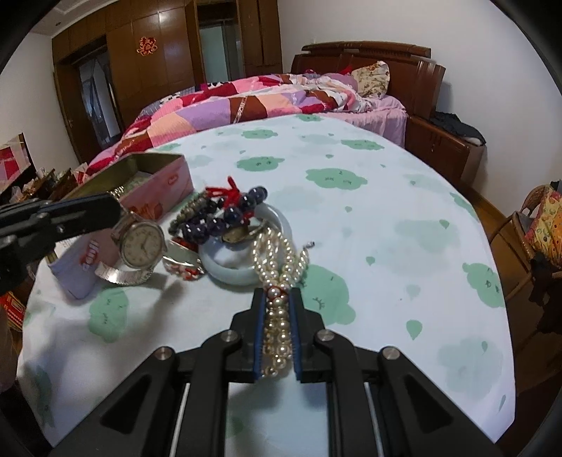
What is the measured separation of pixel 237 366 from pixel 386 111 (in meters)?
1.571

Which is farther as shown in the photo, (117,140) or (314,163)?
(117,140)

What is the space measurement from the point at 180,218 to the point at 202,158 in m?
0.184

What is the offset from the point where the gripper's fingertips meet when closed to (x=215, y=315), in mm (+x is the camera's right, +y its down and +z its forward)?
(-39, 13, 1)

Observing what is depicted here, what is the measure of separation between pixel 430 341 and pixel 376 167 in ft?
0.713

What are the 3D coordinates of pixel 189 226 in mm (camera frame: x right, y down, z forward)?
(-66, -10, 158)

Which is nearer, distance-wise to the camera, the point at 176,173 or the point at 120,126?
the point at 176,173

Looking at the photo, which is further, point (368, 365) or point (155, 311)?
point (155, 311)

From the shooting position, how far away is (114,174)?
0.256 metres

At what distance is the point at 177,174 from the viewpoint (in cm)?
21.9

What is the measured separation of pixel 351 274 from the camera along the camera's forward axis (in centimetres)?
14.3

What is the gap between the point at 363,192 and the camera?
0.209 meters

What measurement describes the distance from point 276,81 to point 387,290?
153.2 cm

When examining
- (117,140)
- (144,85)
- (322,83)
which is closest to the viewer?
(322,83)

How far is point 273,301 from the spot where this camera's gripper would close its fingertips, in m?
0.017

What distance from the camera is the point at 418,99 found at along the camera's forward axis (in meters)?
1.016

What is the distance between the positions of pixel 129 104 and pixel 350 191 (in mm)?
3443

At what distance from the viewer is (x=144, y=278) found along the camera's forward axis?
153mm

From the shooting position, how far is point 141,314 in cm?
13.0

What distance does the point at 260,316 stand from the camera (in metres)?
0.091

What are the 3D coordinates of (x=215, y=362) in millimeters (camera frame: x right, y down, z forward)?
(-20, 41, 62)

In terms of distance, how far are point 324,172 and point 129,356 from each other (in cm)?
26.3

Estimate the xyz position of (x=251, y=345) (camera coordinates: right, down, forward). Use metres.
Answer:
(-0.008, 0.039, 0.073)

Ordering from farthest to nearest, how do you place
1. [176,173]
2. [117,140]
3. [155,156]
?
[117,140] > [155,156] > [176,173]

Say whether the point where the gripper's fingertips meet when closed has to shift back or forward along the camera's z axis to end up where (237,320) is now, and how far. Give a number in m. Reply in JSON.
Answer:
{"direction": "back", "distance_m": 0.038}

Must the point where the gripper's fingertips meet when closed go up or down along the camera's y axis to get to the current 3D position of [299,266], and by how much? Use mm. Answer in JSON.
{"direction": "up", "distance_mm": 19}

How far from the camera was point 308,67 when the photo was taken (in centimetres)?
190.9
